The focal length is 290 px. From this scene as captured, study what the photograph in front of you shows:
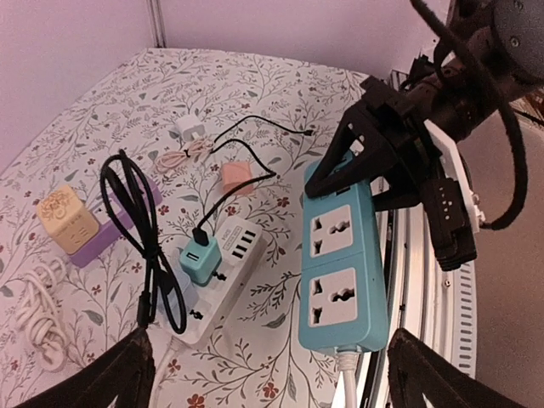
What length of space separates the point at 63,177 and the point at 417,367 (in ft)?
1.822

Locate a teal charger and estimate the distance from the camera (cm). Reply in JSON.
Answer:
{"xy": [198, 259], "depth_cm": 26.3}

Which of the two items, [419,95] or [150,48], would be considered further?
[150,48]

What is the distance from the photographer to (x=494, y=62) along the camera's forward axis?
0.451ft

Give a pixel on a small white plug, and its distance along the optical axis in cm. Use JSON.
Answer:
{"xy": [188, 130], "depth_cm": 46.7}

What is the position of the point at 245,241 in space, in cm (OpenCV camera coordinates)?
(-2.8, 4.8, 32.9)

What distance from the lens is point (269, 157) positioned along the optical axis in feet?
1.514

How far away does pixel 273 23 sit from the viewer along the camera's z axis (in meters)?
0.709

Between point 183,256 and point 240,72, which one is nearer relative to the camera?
point 183,256

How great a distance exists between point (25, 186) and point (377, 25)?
88.7 cm

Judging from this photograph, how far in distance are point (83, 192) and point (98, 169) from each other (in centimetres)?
5.2

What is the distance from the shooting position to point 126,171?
0.187m

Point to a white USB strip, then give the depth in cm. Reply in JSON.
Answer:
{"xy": [222, 268], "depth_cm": 30.6}

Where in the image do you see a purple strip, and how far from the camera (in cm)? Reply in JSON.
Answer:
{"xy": [110, 237], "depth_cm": 34.7}

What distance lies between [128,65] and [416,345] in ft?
2.891

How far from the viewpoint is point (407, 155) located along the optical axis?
18.7cm

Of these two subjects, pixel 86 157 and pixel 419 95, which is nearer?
pixel 419 95

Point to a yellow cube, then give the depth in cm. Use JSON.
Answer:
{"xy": [67, 221], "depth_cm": 27.1}

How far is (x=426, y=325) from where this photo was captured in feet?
0.952

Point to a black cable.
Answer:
[139, 230]

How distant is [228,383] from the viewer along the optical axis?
0.832 feet

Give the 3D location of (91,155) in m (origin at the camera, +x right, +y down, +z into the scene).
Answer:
(-0.327, -0.080, 0.461)

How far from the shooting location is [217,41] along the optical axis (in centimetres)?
79.6
